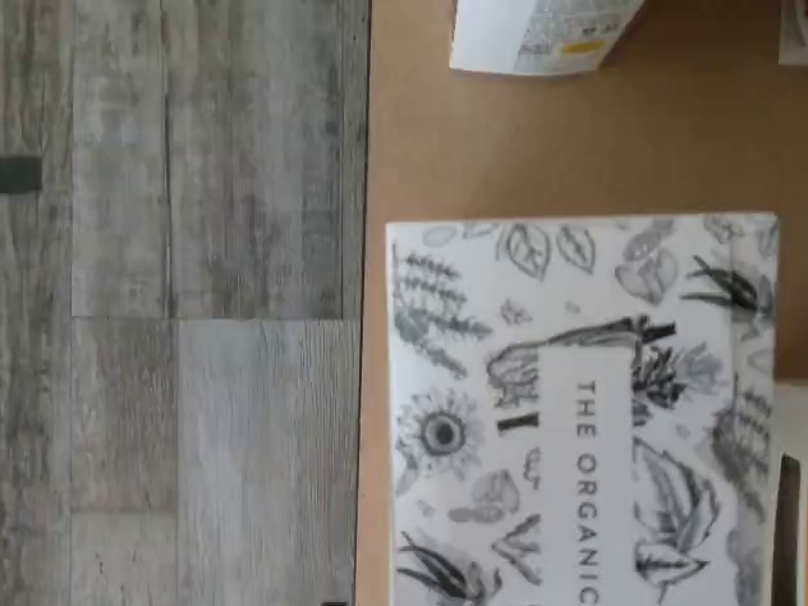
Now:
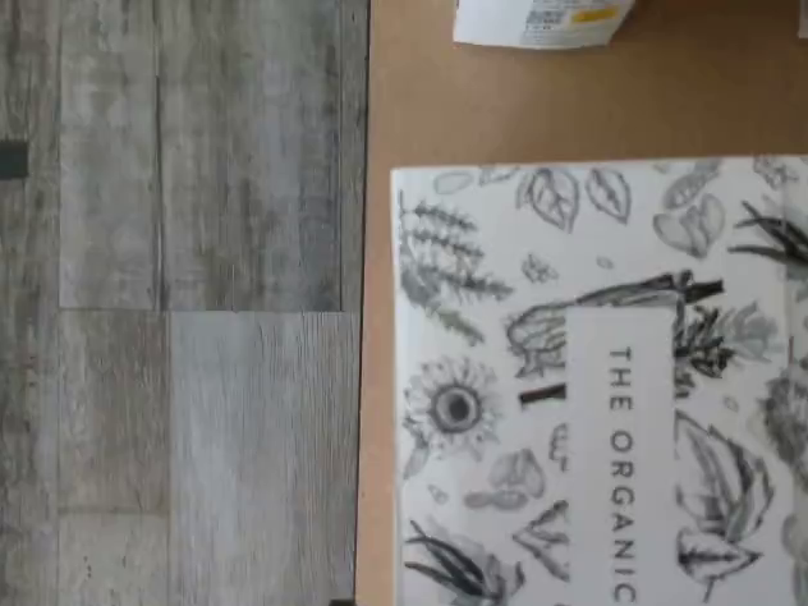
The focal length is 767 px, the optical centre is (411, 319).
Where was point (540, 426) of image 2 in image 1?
[515, 449]
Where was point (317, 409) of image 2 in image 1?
[319, 414]
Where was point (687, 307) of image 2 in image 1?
[644, 347]
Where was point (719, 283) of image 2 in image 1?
[672, 326]
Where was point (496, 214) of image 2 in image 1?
[478, 263]
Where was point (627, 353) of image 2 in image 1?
[591, 387]
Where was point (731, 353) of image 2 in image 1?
[683, 387]
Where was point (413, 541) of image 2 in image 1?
[405, 550]
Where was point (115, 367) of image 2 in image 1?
[126, 373]
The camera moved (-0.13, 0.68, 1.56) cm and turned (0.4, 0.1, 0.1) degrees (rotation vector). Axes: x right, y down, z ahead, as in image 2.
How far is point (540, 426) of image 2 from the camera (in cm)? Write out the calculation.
In image 1: (515, 449)
Lens distortion: small
Without the rotation = (515, 449) rotated by (-0.4, -0.1, -0.1) degrees = (514, 454)
Shift in y = 454 − 426 = 28 px
Pixels from centre = 454 − 319 = 135 px
Depth = (focal length × move down − pixels from centre × move ahead) / shift = (767 × 0.68 − 135 × 1.56) / 28 = (521.56 − 210.6) / 28 = 310.96 / 28 = 11.1 cm
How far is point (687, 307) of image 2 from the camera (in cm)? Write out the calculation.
In image 1: (644, 347)
Lens distortion: small
Without the rotation = (644, 347) rotated by (-0.4, -0.1, -0.1) degrees = (643, 352)
Shift in y = 352 − 307 = 45 px
Pixels from centre = 352 − 319 = 33 px
Depth = (focal length × move down − pixels from centre × move ahead) / shift = (767 × 0.68 − 33 × 1.56) / 45 = (521.56 − 51.48) / 45 = 470.08 / 45 = 10.4 cm
